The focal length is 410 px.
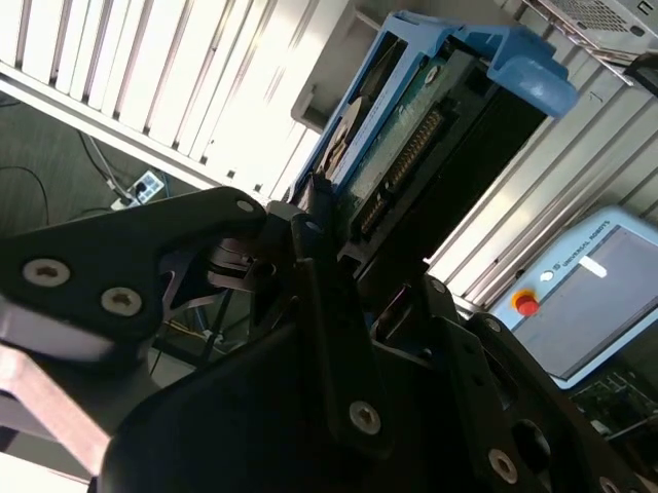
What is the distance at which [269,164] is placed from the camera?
54.4 cm

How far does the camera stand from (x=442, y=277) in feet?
2.058

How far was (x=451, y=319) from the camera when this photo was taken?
4.48 inches

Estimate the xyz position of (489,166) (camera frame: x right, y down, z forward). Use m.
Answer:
(0.043, -0.020, 0.107)

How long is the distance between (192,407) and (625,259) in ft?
2.167

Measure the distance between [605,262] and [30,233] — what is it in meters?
0.659

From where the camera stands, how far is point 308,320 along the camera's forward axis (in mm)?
82

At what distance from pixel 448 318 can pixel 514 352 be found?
19 millimetres

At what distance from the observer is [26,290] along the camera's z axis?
0.203ft

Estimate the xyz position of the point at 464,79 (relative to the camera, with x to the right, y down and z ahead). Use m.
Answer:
(0.034, -0.041, 0.100)

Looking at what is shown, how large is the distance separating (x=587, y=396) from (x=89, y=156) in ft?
7.592

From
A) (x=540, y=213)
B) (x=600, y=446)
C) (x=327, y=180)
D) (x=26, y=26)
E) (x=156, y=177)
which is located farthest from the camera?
(x=156, y=177)

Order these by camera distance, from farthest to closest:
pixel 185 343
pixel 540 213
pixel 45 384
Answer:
pixel 185 343, pixel 540 213, pixel 45 384

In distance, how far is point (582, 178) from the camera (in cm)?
53.6

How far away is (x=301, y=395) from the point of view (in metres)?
0.071

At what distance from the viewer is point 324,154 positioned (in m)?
0.212

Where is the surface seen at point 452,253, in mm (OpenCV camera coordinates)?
(186, 13, 604)

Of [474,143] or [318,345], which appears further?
[474,143]

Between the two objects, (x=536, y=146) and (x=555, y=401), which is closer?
(x=555, y=401)

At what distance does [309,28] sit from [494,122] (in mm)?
418

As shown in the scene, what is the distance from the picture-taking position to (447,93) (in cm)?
10.3

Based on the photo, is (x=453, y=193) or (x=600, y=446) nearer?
(x=600, y=446)

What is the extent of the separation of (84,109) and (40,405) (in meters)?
0.555
